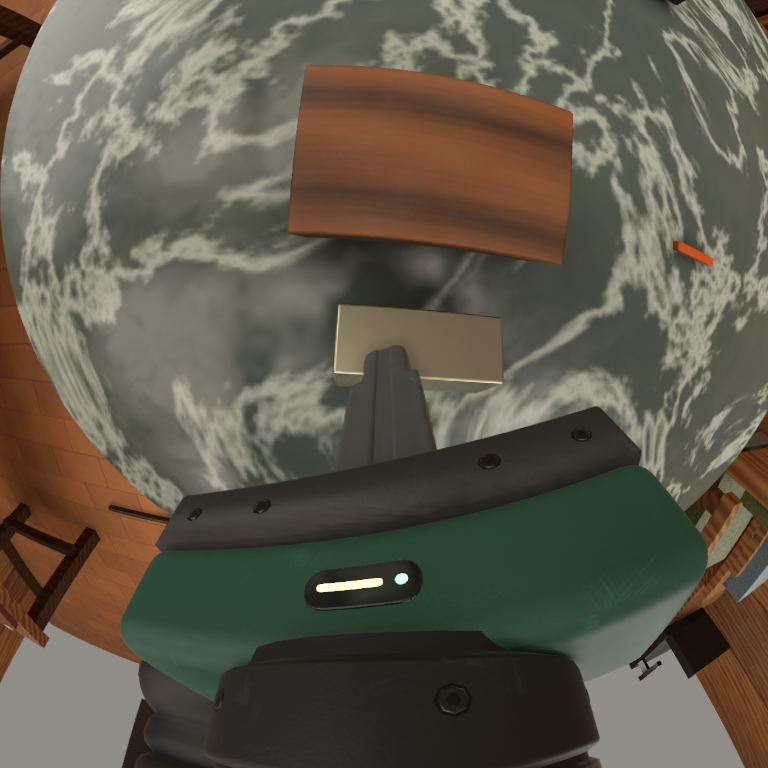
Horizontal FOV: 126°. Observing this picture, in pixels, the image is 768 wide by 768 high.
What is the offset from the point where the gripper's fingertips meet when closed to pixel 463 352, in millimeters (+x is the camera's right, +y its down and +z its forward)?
(43, -10, 13)

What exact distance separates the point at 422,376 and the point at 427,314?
3.7cm

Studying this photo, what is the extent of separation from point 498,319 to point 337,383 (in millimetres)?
109

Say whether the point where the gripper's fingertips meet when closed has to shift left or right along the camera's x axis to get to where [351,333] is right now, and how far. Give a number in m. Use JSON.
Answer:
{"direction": "left", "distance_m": 0.021}

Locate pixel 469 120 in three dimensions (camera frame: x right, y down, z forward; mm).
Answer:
(46, -140, 146)

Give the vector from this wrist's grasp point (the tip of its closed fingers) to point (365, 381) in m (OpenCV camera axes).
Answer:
(-0.011, 0.007, -0.039)

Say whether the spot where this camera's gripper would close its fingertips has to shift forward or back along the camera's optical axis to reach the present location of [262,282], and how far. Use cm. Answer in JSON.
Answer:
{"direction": "forward", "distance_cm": 5.9}

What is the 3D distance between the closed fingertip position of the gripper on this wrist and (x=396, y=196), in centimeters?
9.1

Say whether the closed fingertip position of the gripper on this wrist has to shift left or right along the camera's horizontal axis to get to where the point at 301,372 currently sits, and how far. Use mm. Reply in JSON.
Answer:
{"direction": "left", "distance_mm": 69}

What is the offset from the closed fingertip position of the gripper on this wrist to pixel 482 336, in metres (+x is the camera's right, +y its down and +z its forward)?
(0.055, -0.020, 0.015)

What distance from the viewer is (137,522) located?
4.453 ft

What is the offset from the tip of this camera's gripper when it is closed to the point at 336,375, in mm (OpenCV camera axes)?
(-29, 3, 7)

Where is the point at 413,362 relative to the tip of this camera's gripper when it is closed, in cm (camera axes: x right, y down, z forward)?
(1.3, -0.4, 0.9)

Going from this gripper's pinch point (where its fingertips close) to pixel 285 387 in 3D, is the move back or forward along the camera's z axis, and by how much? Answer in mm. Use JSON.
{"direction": "forward", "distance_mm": 91}

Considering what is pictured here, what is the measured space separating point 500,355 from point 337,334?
0.096m

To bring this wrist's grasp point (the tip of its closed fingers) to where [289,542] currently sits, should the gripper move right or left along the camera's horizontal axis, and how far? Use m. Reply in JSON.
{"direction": "left", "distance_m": 0.022}

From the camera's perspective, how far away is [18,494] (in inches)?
50.80

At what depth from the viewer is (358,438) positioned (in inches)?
4.25

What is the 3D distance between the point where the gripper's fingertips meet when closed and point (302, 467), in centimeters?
16.5

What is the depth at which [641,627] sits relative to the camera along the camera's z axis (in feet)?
0.115
